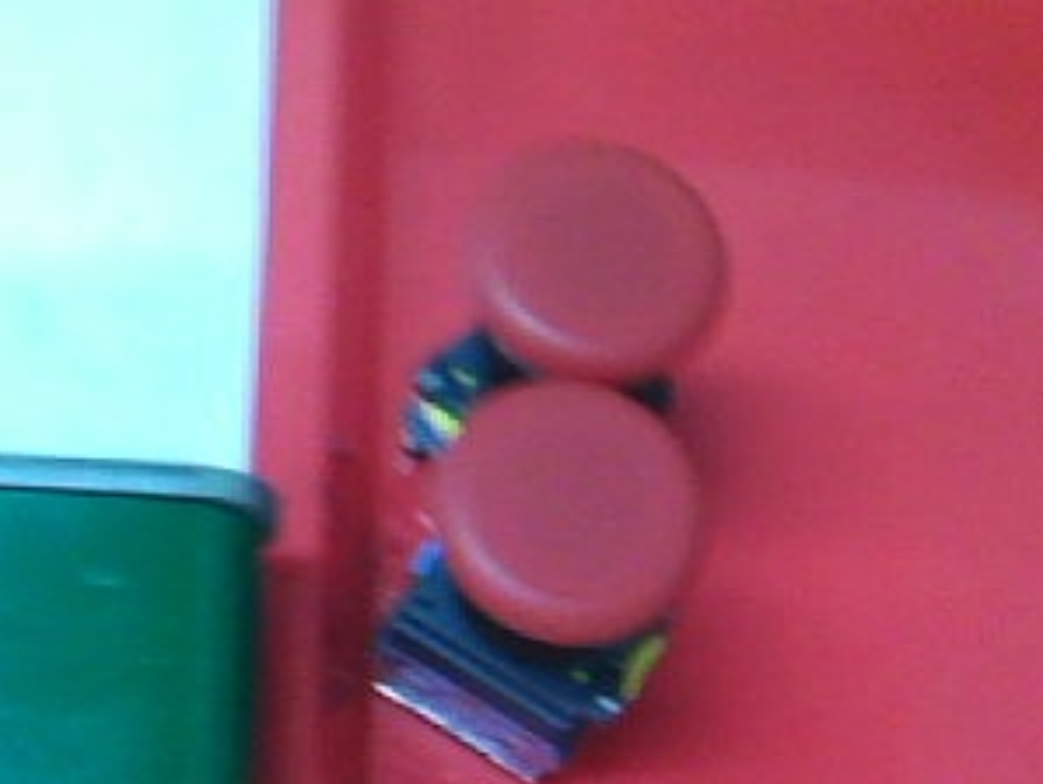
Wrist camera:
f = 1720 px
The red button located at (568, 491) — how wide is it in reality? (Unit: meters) 0.035 meters.
